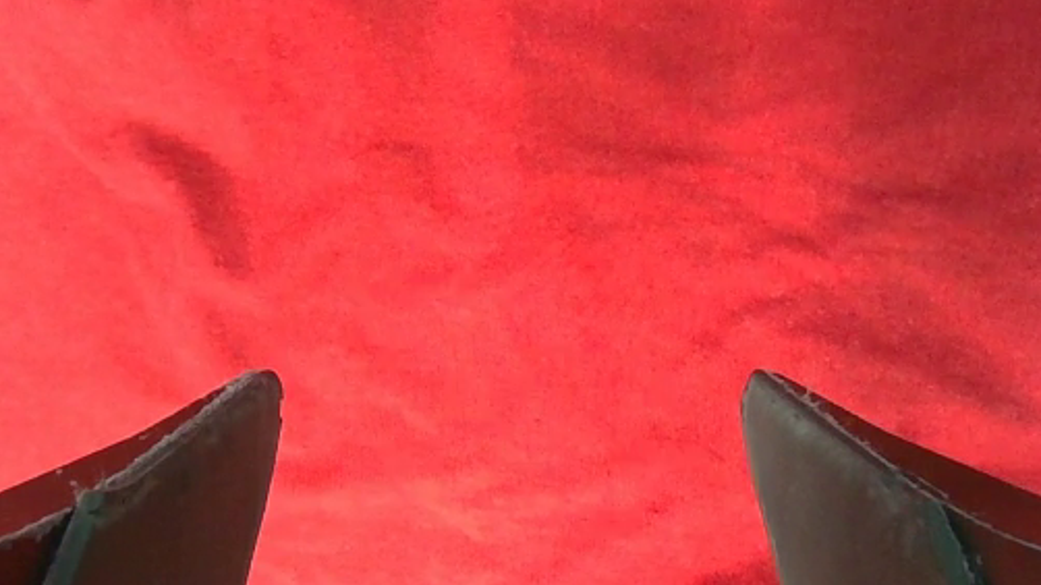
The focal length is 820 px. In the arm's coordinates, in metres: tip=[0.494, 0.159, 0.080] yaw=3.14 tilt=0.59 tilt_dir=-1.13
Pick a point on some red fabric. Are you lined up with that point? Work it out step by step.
Red fabric: pixel (513, 113)
Going straight down, the gripper lands at: (582, 273)
Offset right in the image ~ -0.018 m
Offset up in the image ~ 0.041 m
Image right, in the arm's axes = (cos(yaw), sin(yaw)) = (cos(3.14), sin(3.14)) = (-1.000, 0.002)
Image up, in the arm's axes = (-sin(yaw), cos(yaw)) = (-0.002, -1.000)
Move = offset right * image right + offset up * image up = -0.018 * (-1.000, 0.002) + 0.041 * (-0.002, -1.000) = (0.018, -0.041) m
New position = tip + move = (0.494, 0.159) + (0.018, -0.041) = (0.512, 0.118) m
Distance to move = sqrt(0.018**2 + (-0.041)**2) = 0.045 m
Lined up (within 0.02 m)? 0.045 >= 0.02, so no
